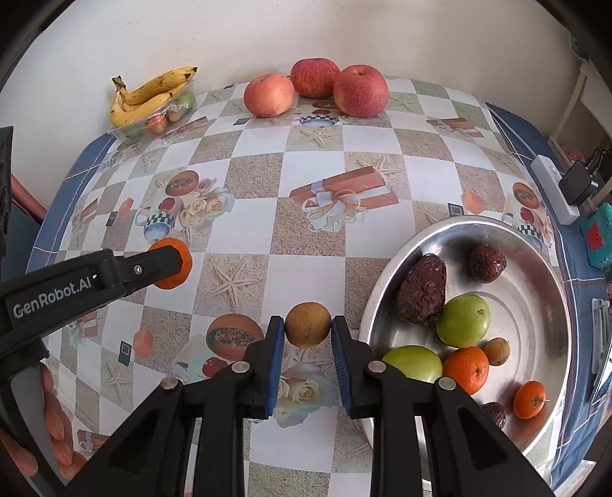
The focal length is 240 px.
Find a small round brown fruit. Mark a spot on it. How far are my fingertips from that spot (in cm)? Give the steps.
Where the fingertips would meet: pixel (306, 327), depth ≈ 12.9 cm
Small round brown fruit: pixel (308, 324), depth ≈ 11.3 cm
Ahead = object depth − fingertip depth = 11.3 − 12.9 = -1.6 cm
Right of the fingertips ≈ 0.0 cm
Down from the fingertips ≈ -0.6 cm
Straight-line distance = √(ahead² + right² + down²) = √((-1.6)² + 0.0² + (-0.6)²) = 1.7 cm
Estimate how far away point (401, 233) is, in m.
0.19
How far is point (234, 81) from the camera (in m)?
0.34
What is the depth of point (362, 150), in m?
0.23
